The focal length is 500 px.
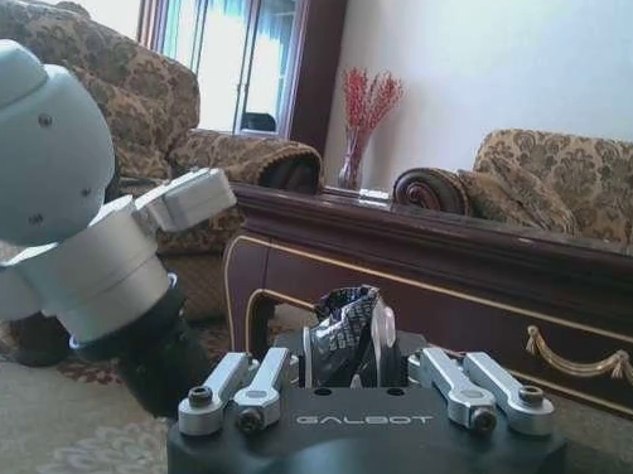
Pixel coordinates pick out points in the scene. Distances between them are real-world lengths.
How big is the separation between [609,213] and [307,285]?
177.7 cm

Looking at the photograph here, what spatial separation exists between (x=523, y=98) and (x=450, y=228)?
226.3cm

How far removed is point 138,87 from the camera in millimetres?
1879

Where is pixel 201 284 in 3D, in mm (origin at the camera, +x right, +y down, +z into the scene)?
(-360, 147, 1550)

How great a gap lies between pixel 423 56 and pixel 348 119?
1.931 ft

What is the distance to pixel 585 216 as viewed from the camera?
2.16 meters

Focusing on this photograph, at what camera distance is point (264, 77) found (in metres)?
3.27

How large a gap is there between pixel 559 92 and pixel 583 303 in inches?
89.70

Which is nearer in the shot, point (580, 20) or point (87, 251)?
point (87, 251)

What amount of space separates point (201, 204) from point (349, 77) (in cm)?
285.3

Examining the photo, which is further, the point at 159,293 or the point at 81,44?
the point at 81,44

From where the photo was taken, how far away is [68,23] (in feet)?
5.53

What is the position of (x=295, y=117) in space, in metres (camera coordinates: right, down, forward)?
(-0.130, -0.747, 3.087)

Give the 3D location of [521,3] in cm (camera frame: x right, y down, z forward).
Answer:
(112.3, -128.4, 265.7)

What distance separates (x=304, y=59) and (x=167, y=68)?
1.23m

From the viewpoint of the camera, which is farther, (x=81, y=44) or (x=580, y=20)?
(x=580, y=20)

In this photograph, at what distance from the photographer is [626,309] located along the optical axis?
62.1cm

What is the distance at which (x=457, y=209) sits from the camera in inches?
74.66

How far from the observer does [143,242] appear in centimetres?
29.0

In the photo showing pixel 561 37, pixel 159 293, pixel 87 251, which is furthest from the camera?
pixel 561 37

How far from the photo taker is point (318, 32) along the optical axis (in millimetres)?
3092

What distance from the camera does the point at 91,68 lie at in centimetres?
172.5

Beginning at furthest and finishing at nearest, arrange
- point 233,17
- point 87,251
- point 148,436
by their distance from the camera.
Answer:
point 233,17 > point 148,436 > point 87,251
